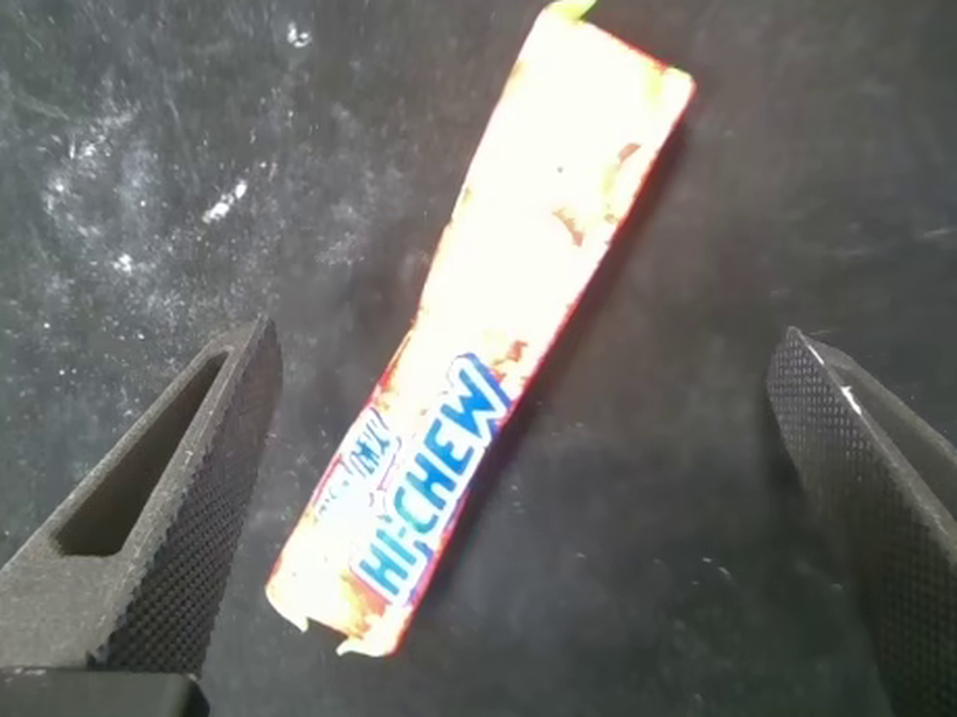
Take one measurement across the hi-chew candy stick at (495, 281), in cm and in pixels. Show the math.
Physical span ≈ 12.4 cm
Opposite edges: (319, 619), (621, 43)
Span in the image = √((621 − 319)² + (619 − 43)²) = 650 px
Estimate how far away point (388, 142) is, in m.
0.135
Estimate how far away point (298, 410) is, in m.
0.147
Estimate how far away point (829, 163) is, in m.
0.131
